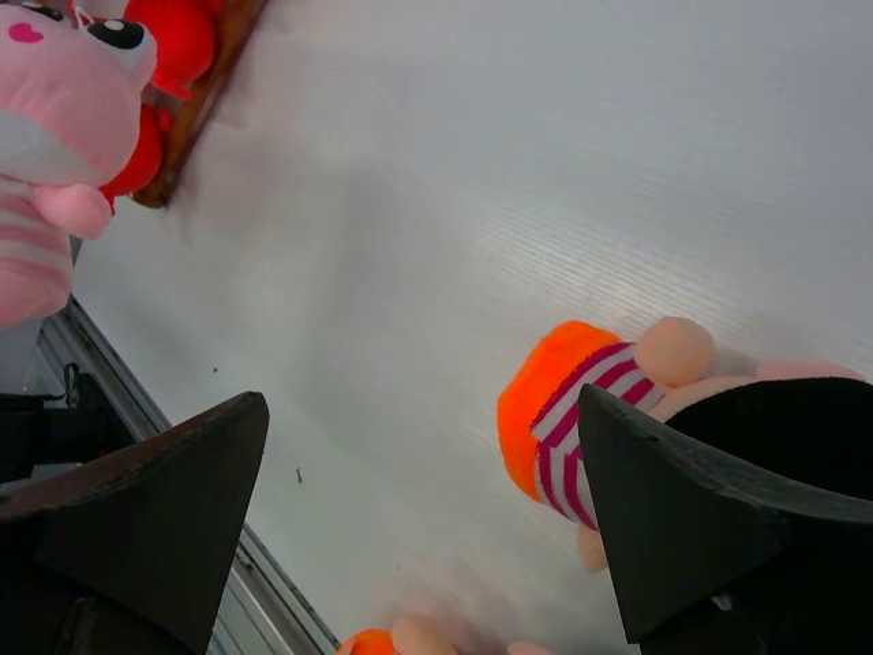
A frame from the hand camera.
How far away along the pointing direction is the pink pig at (71, 81) from the gripper fingertips? 19.5 centimeters
In which lateral direction, left or right, does the pink pig at (71, 81) sit relative to the gripper? left
